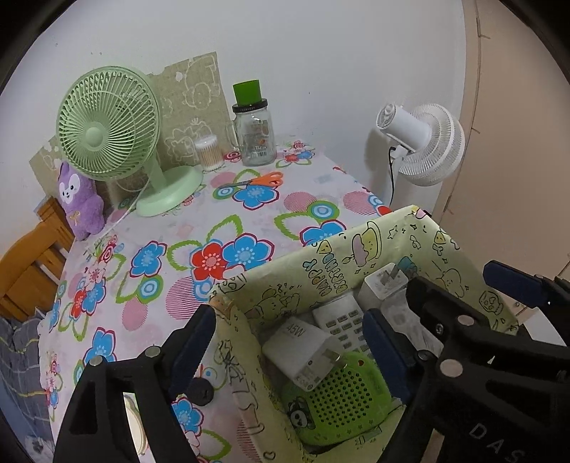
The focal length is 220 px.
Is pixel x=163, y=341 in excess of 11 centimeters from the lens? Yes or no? yes
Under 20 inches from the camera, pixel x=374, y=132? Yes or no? no
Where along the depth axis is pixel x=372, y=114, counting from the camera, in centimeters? 60.2 centimeters
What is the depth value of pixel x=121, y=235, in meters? 0.369 meters
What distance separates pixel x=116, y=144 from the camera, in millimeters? 234 millimeters
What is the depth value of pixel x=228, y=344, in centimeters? 12.1 centimeters
